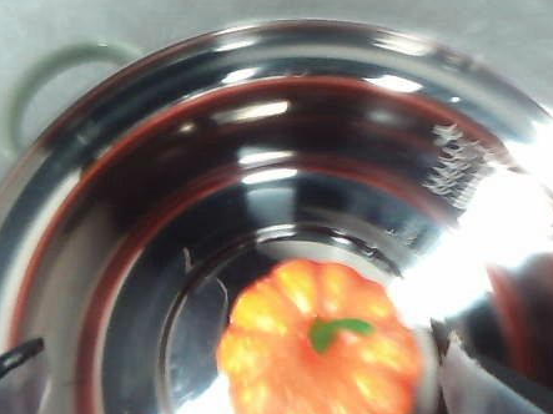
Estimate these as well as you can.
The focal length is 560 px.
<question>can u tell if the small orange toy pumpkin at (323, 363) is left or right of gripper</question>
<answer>Pretty sure it's right.</answer>
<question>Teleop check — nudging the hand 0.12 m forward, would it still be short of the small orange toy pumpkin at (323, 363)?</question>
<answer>no</answer>
